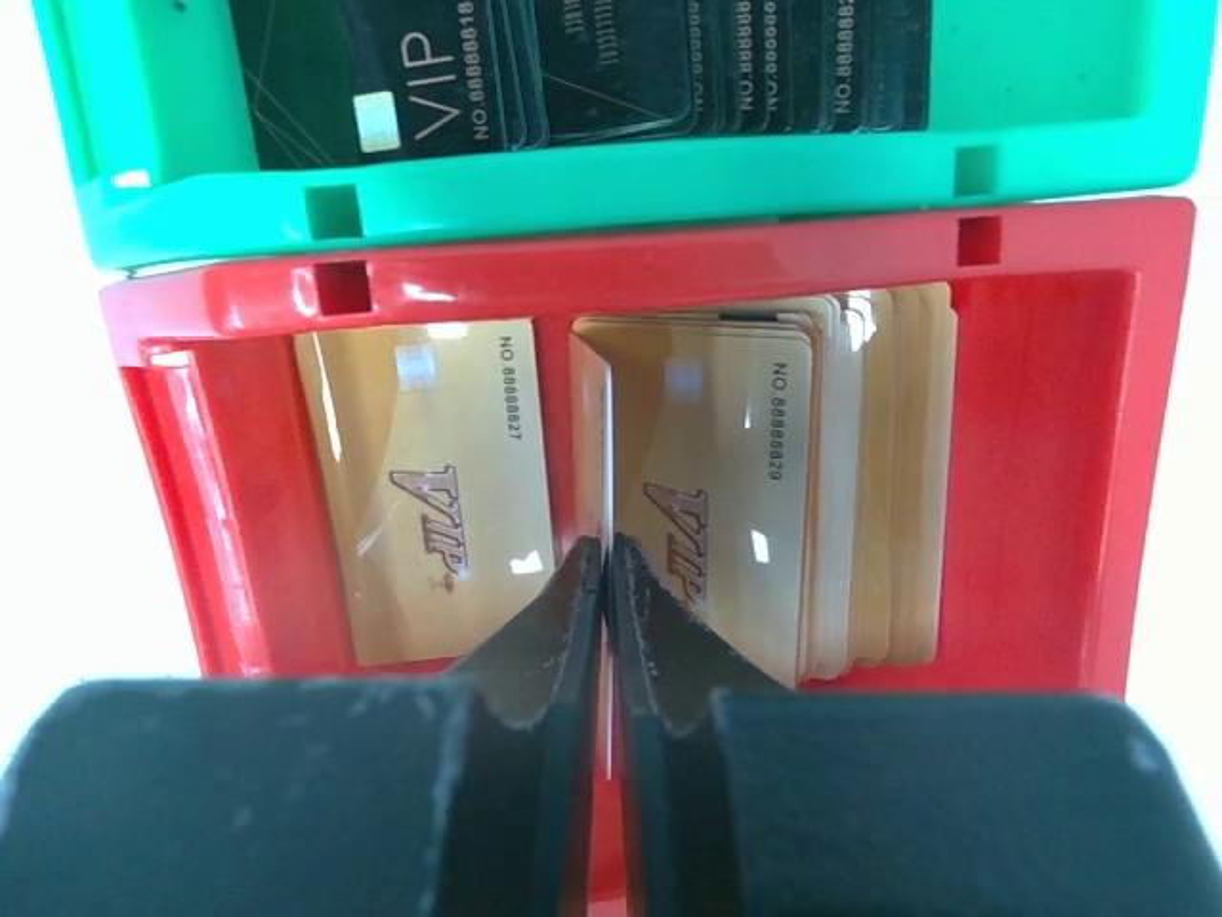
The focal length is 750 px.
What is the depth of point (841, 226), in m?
0.10
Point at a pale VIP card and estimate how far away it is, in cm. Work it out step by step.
Location: (422, 409)
Edges: (328, 501), (544, 478)
Apparent size = √((544 - 328)² + (501 - 478)²) = 217 px
Actual size ≈ 5.2 cm
Depth = focal length × actual size / apparent size = 750 × 5.2 / 217 = 18.0 cm
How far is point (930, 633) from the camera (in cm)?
17.7
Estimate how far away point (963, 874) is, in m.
0.03
